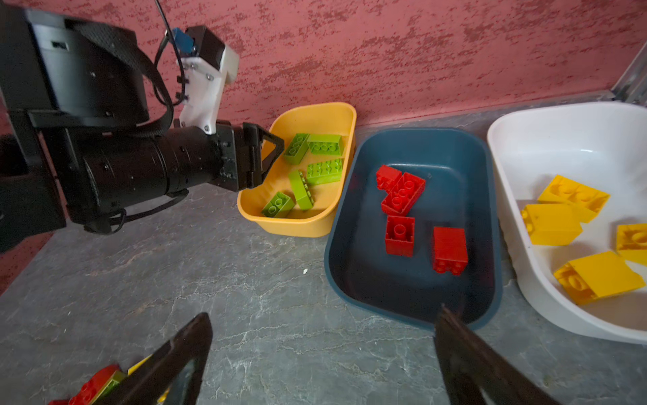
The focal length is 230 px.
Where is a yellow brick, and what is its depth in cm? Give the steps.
Position in the image: (553, 226)
Opposite edges: (551, 204), (552, 245)
Size in the image = √((552 − 551)² + (245 − 204)²) = 41 px
True size ≈ 4.2 cm
Depth = focal length × true size / size in the image = 230 × 4.2 / 41 = 23.6 cm
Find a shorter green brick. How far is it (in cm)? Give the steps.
Position in the image: (297, 182)
Opposite edges: (293, 171), (308, 209)
Size in the image = √((308 − 293)² + (209 − 171)²) = 41 px
True size ≈ 6.8 cm
Depth = focal length × true size / size in the image = 230 × 6.8 / 41 = 38.1 cm
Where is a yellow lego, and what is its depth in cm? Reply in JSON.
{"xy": [587, 200], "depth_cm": 25.5}
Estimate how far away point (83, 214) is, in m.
0.17
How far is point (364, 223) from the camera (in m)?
0.33
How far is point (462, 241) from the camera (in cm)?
25.3
